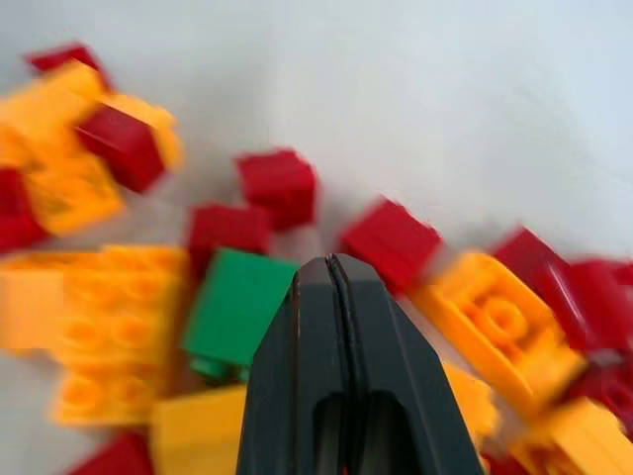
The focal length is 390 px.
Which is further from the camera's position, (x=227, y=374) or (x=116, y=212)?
(x=116, y=212)

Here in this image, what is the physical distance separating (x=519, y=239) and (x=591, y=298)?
0.03 metres

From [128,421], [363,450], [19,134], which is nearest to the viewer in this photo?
[363,450]

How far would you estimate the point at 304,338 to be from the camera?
0.207 feet

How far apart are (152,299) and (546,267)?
5.50 inches

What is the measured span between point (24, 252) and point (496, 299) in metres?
0.17

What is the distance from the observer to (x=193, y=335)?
0.372 feet

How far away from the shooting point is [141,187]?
0.17 m

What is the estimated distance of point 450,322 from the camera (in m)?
0.14

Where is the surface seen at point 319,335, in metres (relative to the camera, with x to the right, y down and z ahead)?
(0.001, 0.016, 0.064)

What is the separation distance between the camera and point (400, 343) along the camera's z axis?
6.4 centimetres

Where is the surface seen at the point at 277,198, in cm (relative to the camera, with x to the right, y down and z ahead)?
(-1.3, -1.5, 15.1)

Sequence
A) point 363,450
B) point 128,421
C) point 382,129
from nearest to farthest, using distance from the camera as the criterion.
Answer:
1. point 363,450
2. point 128,421
3. point 382,129

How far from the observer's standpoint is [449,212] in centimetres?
17.6

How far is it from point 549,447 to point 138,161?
173 mm

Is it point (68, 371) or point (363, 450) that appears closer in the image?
point (363, 450)

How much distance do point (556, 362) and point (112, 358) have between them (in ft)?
0.46

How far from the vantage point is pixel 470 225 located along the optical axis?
6.83 inches

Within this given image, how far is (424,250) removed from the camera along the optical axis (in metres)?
0.14

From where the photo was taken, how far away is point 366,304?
2.76 inches

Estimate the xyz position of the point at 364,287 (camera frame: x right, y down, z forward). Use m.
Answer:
(0.010, 0.009, 0.074)

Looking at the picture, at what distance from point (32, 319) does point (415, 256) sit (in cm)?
12.6
